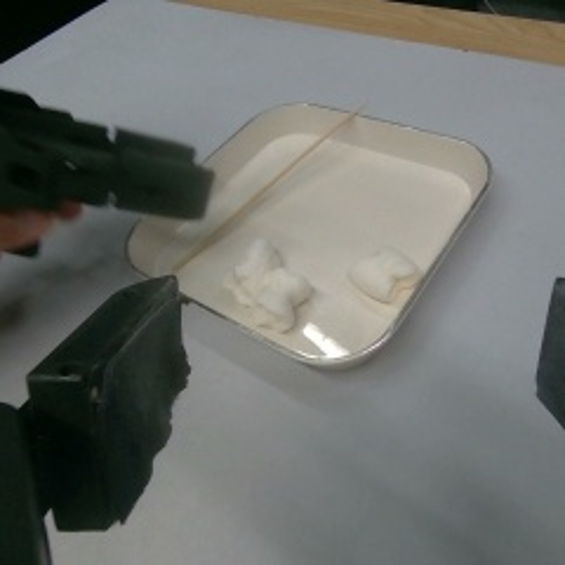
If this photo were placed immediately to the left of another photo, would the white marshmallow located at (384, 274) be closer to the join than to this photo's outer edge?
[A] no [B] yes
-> [B] yes
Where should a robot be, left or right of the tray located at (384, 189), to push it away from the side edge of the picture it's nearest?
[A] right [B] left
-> [A] right
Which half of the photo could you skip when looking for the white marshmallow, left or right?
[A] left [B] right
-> [A] left
